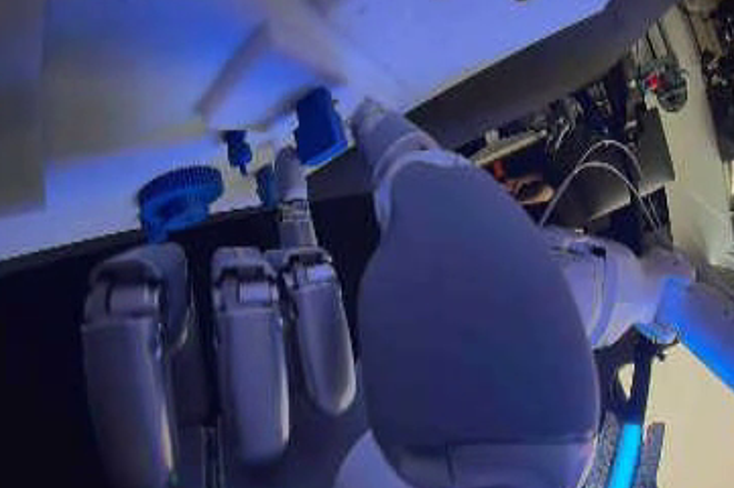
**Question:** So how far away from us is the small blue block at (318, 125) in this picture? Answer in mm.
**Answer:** About 126 mm.

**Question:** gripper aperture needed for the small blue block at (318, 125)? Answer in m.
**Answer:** About 0.023 m.

